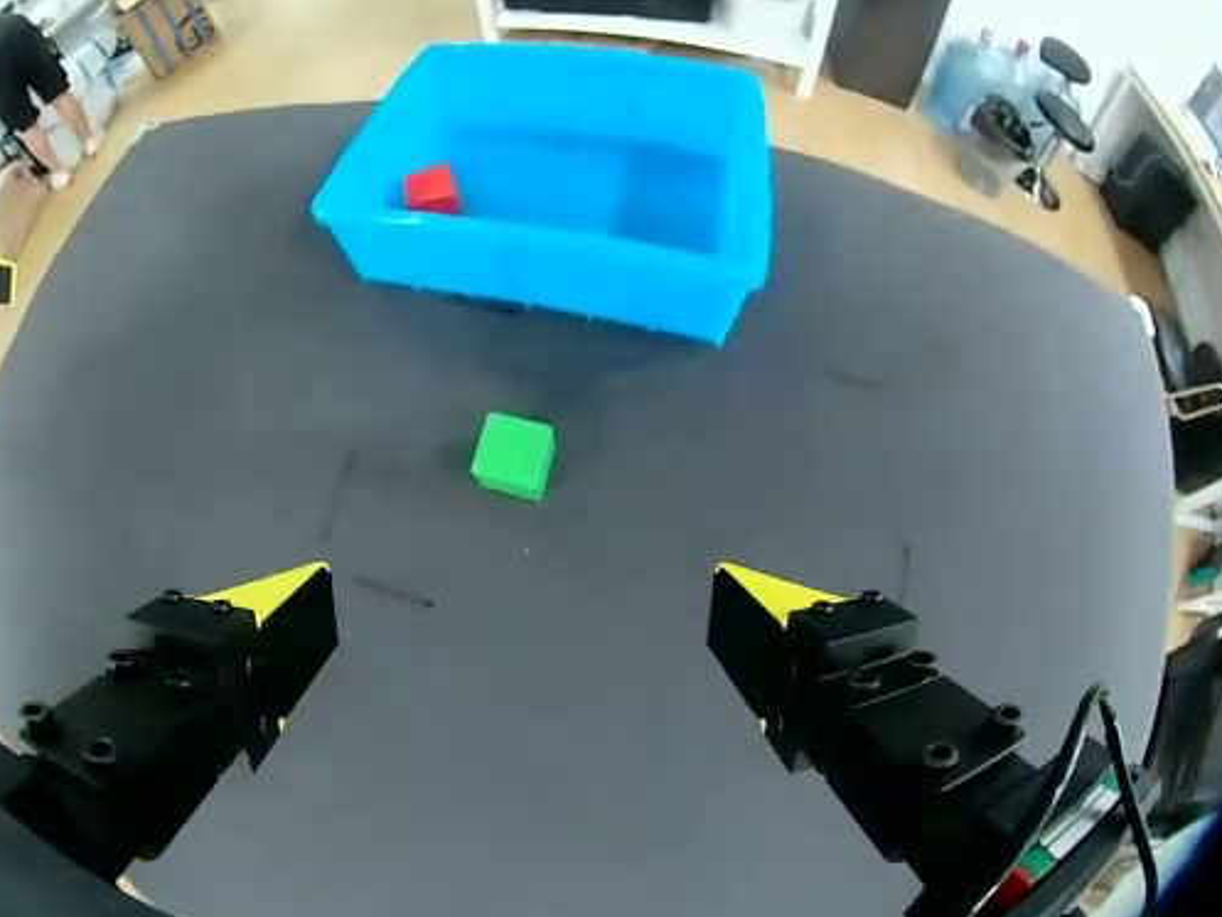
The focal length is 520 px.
(1) Would a sticker reading 'bigger of the pair' be misplaced if it went on the blue plastic box at pixel (608,165) rather than the green cube at pixel (515,448)?
Solution: no
(2) Which item needs a wide doorway for the arm to carry it through, the blue plastic box at pixel (608,165) or the green cube at pixel (515,448)?
Solution: the blue plastic box
